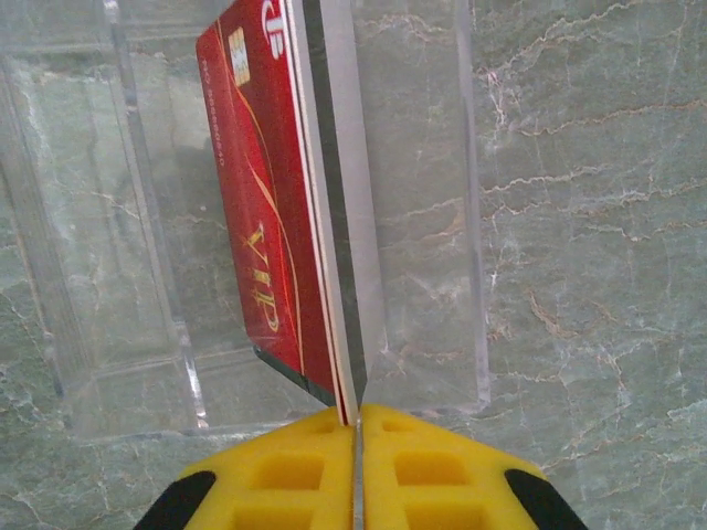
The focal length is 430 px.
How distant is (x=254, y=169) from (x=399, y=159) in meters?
0.064

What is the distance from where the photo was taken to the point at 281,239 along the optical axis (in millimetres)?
91

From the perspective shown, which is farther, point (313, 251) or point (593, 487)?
point (593, 487)

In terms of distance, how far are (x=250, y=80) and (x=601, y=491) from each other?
22.0 cm

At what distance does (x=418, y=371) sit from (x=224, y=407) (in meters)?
0.073

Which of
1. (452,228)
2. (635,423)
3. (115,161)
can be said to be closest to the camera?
(115,161)

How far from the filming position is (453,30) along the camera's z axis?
14.2 cm

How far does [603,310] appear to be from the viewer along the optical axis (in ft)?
0.569

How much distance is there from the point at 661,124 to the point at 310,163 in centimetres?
15.4

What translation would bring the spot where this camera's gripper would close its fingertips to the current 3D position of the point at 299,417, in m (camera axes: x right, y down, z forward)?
(-0.022, 0.024, 0.070)

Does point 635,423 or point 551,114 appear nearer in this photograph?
point 551,114

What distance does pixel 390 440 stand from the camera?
7.3 cm

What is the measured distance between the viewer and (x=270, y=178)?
0.090m

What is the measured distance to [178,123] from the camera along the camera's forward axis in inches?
5.28

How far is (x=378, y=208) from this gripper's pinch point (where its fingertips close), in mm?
78

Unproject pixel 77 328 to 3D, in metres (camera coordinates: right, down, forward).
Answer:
(-0.093, 0.022, 0.143)

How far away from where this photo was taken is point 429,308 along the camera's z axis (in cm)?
16.1

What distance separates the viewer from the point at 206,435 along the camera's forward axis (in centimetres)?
15.8

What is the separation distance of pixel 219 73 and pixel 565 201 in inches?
4.99

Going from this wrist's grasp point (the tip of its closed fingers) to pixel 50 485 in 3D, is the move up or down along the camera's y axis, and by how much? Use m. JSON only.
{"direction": "down", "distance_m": 0.045}

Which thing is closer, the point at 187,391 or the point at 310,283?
the point at 310,283

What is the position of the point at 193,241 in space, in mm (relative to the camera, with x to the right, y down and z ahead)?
(-54, -7, 142)

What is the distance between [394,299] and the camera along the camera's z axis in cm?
15.8

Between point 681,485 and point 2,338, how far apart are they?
285mm

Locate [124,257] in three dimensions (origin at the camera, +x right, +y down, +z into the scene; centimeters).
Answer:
(-7.6, -0.1, 14.0)

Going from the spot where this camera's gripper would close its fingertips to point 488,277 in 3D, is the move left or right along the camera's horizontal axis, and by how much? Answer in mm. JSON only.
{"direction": "right", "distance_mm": 49}

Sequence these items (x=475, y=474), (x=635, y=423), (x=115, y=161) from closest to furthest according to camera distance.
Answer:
(x=475, y=474), (x=115, y=161), (x=635, y=423)
